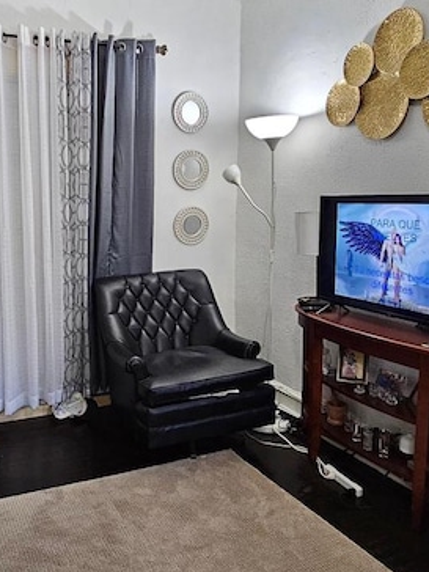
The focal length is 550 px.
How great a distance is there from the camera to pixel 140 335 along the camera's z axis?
3346 mm

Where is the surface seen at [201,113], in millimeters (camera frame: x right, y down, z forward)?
(-115, -1176, 3807)

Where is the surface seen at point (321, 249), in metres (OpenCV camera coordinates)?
(0.53, -0.19, 3.04)

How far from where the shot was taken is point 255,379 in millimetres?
2974

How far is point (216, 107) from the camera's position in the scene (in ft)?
12.7

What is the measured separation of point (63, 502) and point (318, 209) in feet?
7.01

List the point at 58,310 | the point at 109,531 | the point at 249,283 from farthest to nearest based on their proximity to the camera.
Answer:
the point at 249,283
the point at 58,310
the point at 109,531

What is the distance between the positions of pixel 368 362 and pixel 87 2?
2.68m

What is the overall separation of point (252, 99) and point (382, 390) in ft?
6.88

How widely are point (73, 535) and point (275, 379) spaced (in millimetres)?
1877

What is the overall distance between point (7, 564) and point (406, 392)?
1.95m

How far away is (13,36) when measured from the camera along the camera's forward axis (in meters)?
3.09

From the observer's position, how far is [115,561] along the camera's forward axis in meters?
2.08

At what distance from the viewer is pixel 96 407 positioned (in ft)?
11.8

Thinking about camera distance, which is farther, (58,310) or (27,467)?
(58,310)

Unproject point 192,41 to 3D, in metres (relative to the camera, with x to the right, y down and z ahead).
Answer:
(-0.18, -1.65, 3.74)

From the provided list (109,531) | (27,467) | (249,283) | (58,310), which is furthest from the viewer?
(249,283)

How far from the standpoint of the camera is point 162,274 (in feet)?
11.6

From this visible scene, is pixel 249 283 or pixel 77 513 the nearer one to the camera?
pixel 77 513

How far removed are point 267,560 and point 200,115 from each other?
2.76 m

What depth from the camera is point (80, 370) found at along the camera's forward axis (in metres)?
3.52

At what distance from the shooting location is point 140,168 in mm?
3545

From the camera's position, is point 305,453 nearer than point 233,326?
Yes
